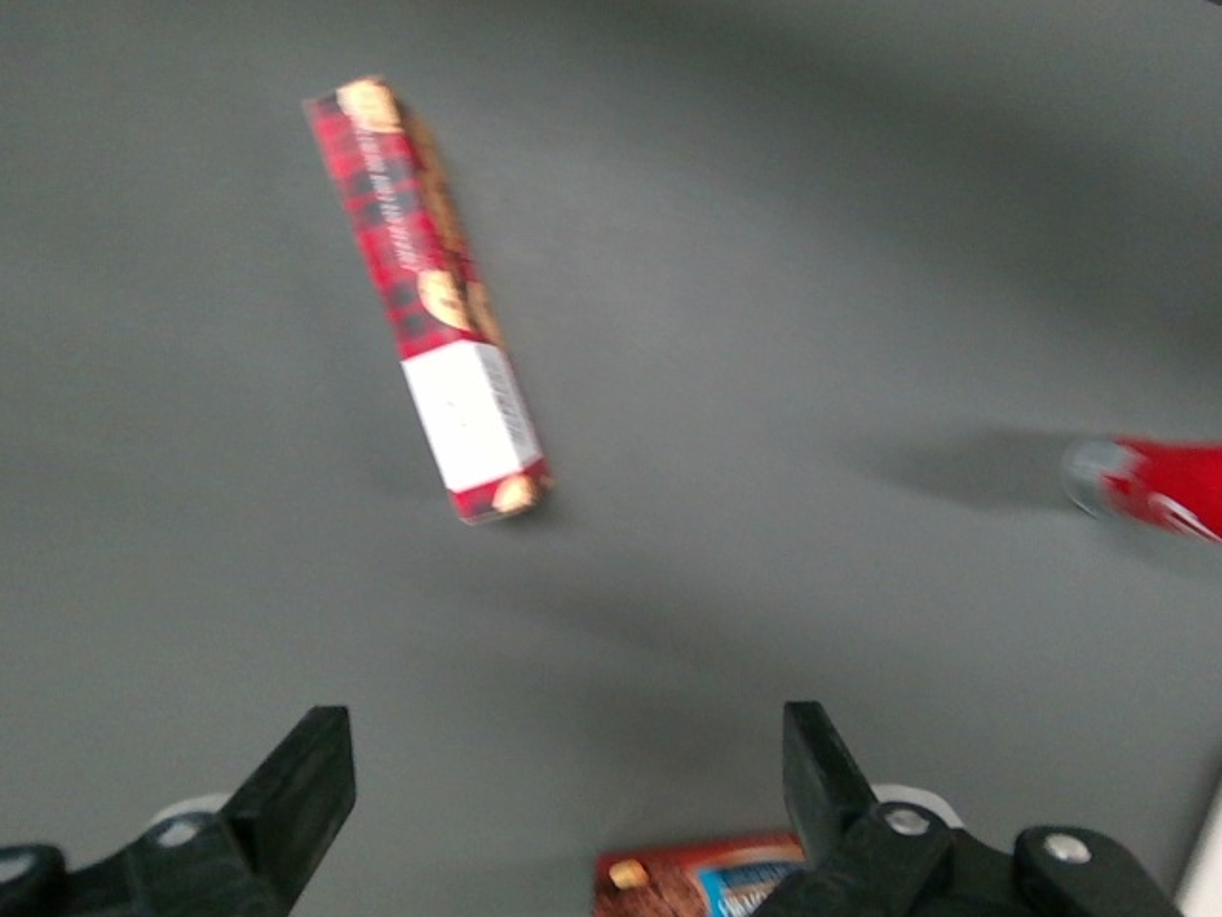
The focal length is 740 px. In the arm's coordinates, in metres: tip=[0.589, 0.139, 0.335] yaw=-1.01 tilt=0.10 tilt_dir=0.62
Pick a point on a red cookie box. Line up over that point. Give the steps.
Red cookie box: at (379, 153)
Where the gripper would land: (598, 515)
Offset right in the image ≈ -0.112 m
Offset up in the image ≈ 0.206 m
Image right, in the arm's axes = (cos(yaw), sin(yaw)) = (cos(-1.01), sin(-1.01)) = (0.532, -0.847)
Image up, in the arm's axes = (-sin(yaw), cos(yaw)) = (0.847, 0.532)
Move = offset right × image right + offset up × image up = -0.112 × (0.532, -0.847) + 0.206 × (0.847, 0.532) = (0.115, 0.204) m
New position = tip + move = (0.589, 0.139) + (0.115, 0.204) = (0.704, 0.343) m
Distance to move = √(0.115² + 0.204²) = 0.234 m
Already lined up (within 0.02 m)? 0.234 ≥ 0.02, so no
